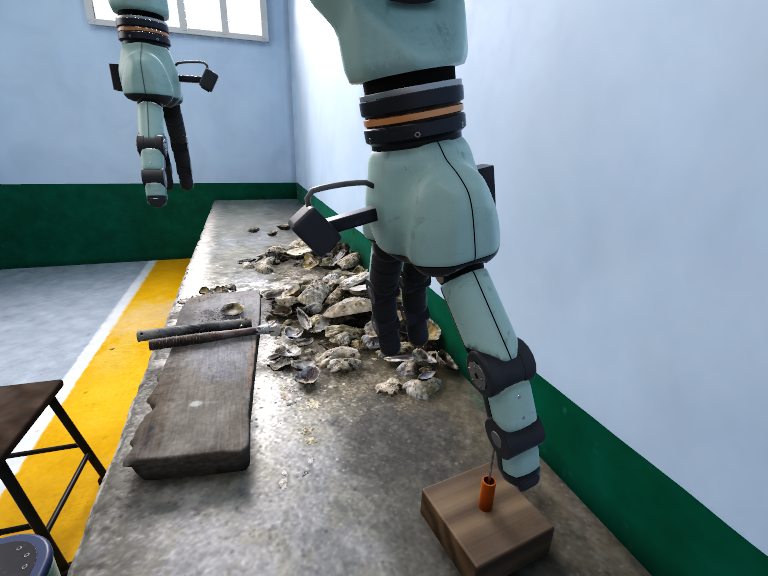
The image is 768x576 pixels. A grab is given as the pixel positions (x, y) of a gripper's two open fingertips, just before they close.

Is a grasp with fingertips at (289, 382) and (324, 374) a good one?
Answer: Yes

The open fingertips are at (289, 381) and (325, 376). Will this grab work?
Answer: Yes

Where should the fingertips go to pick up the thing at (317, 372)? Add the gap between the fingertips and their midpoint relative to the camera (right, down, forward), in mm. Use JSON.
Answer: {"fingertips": [[289, 381], [324, 375]], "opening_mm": 68, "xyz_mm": [-149, 175, 780]}

